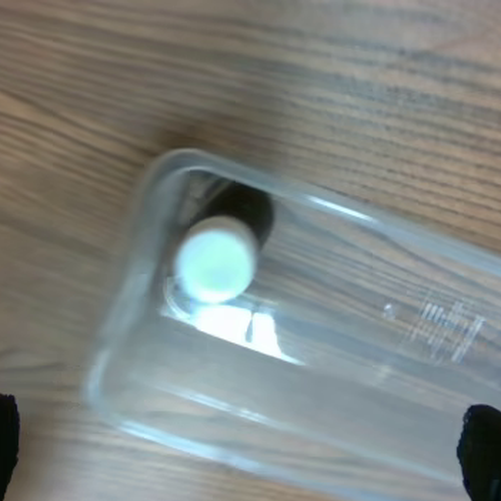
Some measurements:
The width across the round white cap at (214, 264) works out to 0.030m.
